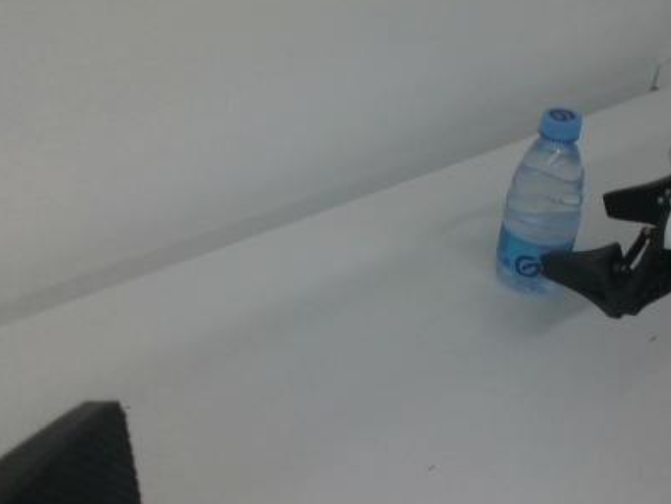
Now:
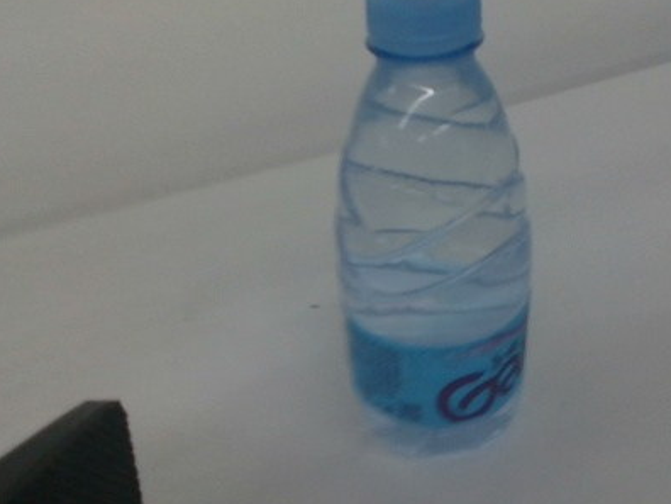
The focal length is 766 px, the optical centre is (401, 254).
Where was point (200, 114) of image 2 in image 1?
[25, 238]
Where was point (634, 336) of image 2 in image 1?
[327, 394]
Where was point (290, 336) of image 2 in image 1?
hidden
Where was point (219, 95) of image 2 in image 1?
[39, 224]
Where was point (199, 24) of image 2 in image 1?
[23, 179]
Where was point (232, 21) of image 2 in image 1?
[49, 174]
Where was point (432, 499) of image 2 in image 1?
out of view
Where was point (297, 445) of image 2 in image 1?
hidden
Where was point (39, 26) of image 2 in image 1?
out of view
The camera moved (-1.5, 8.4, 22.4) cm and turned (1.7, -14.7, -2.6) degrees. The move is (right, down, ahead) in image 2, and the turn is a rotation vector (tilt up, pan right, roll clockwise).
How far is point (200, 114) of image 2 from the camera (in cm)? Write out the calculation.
In image 1: (25, 238)
Lens distortion: small
Corrected for the turn = (25, 238) rotated by (-1.7, 14.7, 2.6) degrees = (246, 250)
Parallax in y = 250 - 114 = 136 px
Pixels from centre = 250 - 254 = -4 px
Depth = (focal length * move down - pixels from centre * move ahead) / parallax = (766 * 8.4 - (-4) * 22.4) / 136 = (6434.4 - (-89.6)) / 136 = 6524 / 136 = 48.0 cm
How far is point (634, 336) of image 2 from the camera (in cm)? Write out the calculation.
In image 1: (327, 394)
Lens distortion: small
Corrected for the turn = (327, 394) rotated by (-1.7, 14.7, 2.6) degrees = (518, 420)
Parallax in x = 518 - 634 = -116 px
Pixels from centre = 518 - 401 = 117 px
Depth = (focal length * move right - pixels from centre * move ahead) / parallax = (766 * (-1.5) - 117 * 22.4) / (-116) = (-1149 - 2620.8) / (-116) = -3769.8 / (-116) = 32.5 cm
